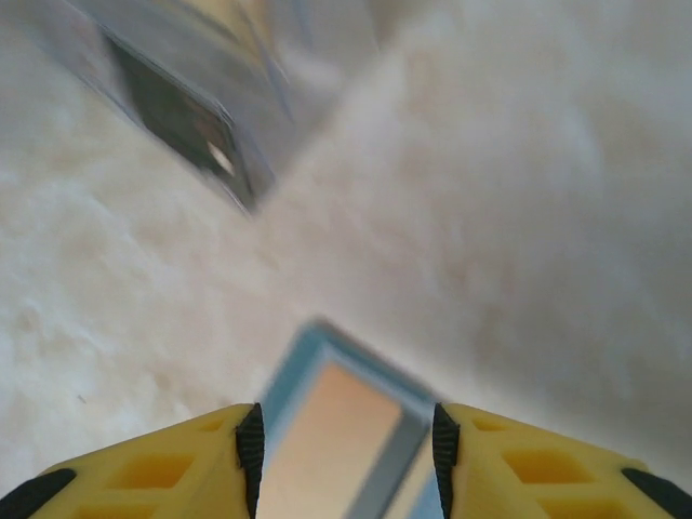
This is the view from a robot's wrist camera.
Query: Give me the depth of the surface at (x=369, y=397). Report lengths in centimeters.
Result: 16.5cm
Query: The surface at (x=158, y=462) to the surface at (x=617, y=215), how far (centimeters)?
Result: 17.4cm
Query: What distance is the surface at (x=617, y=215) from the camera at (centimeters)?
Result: 16.4cm
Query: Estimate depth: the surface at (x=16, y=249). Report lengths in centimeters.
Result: 24.4cm
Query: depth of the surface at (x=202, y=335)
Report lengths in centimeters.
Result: 20.0cm
